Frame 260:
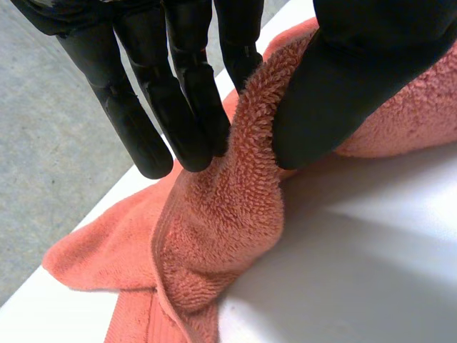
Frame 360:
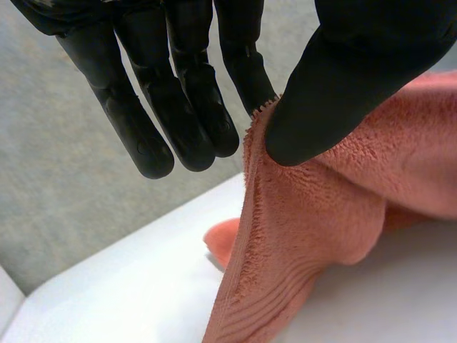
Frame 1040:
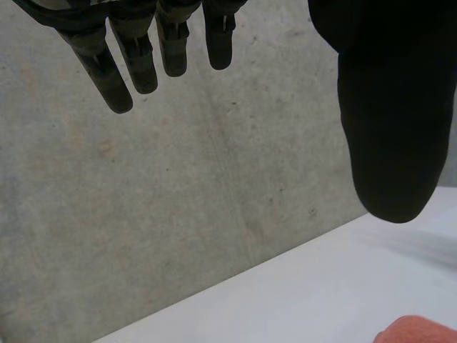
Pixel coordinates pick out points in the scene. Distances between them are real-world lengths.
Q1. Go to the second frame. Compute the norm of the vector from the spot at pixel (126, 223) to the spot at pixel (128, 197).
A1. Taking depth into account, the spot at pixel (126, 223) and the spot at pixel (128, 197) are 62 mm apart.

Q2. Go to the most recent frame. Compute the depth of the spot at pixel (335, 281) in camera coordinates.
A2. Measured from the camera, the spot at pixel (335, 281) is 574 mm away.

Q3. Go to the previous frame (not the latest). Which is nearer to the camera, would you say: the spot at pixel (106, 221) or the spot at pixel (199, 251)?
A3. Of the spot at pixel (106, 221) and the spot at pixel (199, 251), the lower depth value goes to the spot at pixel (199, 251).

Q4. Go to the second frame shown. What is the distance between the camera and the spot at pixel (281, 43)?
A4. The camera is separated from the spot at pixel (281, 43) by 747 mm.

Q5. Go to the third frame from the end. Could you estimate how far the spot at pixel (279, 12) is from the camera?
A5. Looking through the camera, the spot at pixel (279, 12) is about 816 mm away.

